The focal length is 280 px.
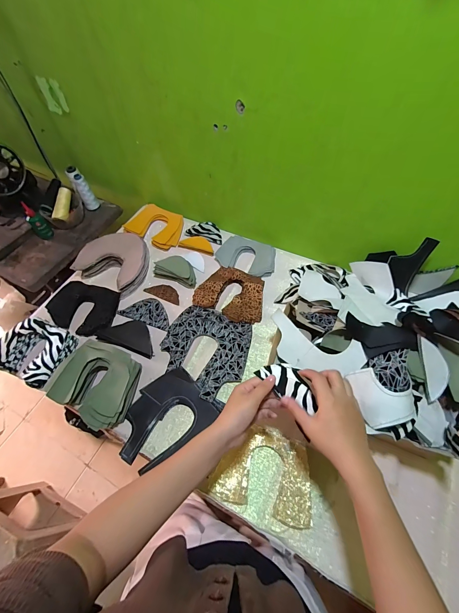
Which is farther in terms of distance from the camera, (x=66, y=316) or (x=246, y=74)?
(x=66, y=316)

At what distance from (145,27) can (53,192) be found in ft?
1.748

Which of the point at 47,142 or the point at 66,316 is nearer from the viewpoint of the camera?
the point at 66,316

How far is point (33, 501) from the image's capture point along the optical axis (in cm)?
106.7

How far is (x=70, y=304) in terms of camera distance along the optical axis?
2.315ft

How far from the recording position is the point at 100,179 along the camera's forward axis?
94.2 cm

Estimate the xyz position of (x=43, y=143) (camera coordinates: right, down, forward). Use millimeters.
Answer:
(-606, -527, 899)

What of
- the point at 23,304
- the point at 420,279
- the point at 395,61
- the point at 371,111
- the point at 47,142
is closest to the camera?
the point at 395,61

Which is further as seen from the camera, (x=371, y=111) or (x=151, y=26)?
(x=151, y=26)

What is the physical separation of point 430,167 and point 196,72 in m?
0.468

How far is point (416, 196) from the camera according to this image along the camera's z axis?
51.5cm

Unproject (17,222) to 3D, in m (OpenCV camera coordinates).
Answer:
(-0.655, -0.260, 0.856)

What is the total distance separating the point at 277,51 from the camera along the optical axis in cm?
45.9

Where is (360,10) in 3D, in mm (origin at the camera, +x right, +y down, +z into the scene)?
(182, -411, 385)

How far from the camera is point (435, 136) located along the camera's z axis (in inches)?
17.42

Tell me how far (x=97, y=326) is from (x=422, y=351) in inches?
26.19

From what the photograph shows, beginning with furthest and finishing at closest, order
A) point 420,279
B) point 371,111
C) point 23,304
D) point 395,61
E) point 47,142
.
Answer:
point 23,304 → point 47,142 → point 420,279 → point 371,111 → point 395,61

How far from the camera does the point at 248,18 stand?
1.442 ft

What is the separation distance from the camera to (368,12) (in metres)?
0.382

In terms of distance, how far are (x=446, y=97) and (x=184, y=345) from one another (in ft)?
2.040

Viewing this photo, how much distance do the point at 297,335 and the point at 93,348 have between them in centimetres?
42.8

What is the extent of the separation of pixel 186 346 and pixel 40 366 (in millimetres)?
310

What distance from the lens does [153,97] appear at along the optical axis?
620 mm
